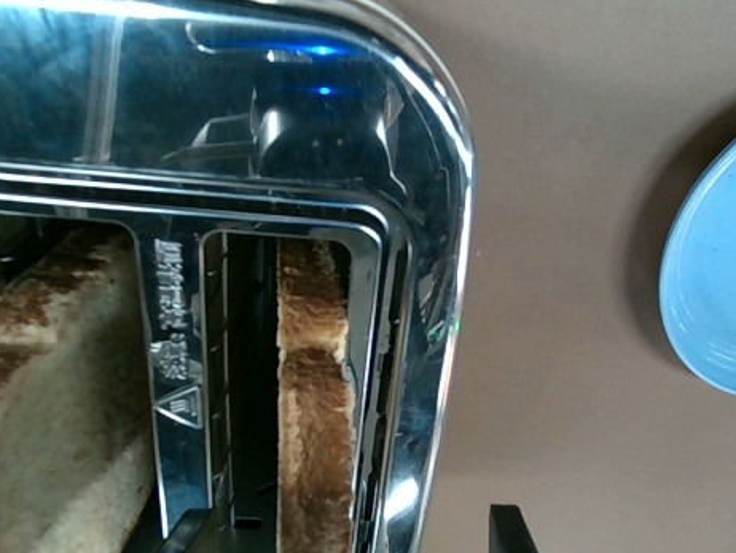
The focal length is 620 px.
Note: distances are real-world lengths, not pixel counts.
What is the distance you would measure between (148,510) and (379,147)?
0.509 feet

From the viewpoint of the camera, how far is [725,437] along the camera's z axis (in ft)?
1.377

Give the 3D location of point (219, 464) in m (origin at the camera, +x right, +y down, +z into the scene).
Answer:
(-0.046, 0.059, 0.192)

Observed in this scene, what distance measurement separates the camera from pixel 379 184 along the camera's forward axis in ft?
0.471

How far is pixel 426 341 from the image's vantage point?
6.58 inches

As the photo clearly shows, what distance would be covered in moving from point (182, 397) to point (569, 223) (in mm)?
249

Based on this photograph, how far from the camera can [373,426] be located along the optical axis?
177mm

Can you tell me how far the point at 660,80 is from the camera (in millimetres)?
312

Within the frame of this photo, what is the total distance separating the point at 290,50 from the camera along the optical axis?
130mm

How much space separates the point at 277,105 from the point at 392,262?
4.6 cm

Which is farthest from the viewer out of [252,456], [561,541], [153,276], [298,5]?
[561,541]

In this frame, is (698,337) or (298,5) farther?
(698,337)

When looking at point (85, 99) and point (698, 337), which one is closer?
point (85, 99)

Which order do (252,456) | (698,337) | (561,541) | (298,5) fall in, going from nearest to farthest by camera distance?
(298,5)
(252,456)
(698,337)
(561,541)

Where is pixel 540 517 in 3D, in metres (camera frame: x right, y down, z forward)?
(0.130, 0.180, 0.450)

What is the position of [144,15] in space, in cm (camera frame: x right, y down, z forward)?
(-4.5, -5.3, 12.8)

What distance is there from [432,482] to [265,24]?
0.470 feet

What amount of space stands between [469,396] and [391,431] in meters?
0.229

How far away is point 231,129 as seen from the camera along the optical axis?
0.448 feet

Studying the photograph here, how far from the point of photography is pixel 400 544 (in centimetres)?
20.5

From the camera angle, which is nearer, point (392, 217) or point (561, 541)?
point (392, 217)

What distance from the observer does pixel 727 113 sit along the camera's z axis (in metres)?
0.320

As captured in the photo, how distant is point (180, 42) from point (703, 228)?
307mm
